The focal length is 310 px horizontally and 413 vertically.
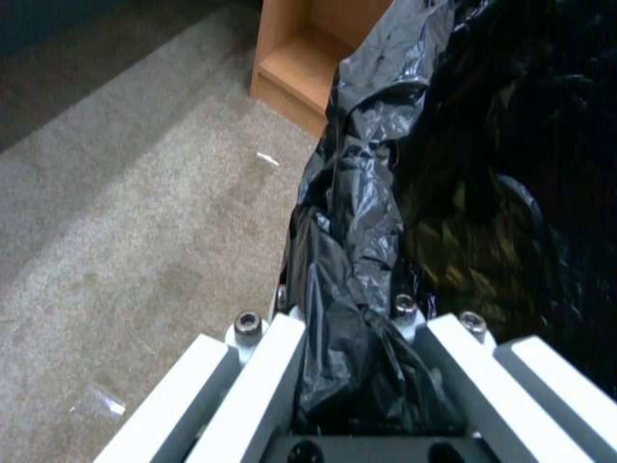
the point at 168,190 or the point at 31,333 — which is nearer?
the point at 31,333

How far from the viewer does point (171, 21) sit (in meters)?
0.791

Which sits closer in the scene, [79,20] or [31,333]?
[31,333]

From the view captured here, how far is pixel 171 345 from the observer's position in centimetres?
42.1

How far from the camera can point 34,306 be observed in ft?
1.288

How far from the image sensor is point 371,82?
13.8cm

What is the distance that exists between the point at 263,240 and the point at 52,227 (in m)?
0.308

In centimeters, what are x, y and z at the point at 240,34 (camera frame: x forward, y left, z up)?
(85.7, 18.1, 40.2)

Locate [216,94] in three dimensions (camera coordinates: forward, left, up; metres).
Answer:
(0.705, 0.201, 0.229)

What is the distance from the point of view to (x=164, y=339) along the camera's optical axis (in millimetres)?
422

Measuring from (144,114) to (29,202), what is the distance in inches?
8.90

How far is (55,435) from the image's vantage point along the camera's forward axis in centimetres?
33.9

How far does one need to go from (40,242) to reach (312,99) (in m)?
0.517

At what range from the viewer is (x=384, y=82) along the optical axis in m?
0.137

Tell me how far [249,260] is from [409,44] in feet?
1.369

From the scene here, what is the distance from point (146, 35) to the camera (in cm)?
73.4

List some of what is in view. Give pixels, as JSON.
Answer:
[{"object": "black liner", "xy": [360, 359]}]

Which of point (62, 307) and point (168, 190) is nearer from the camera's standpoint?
point (62, 307)
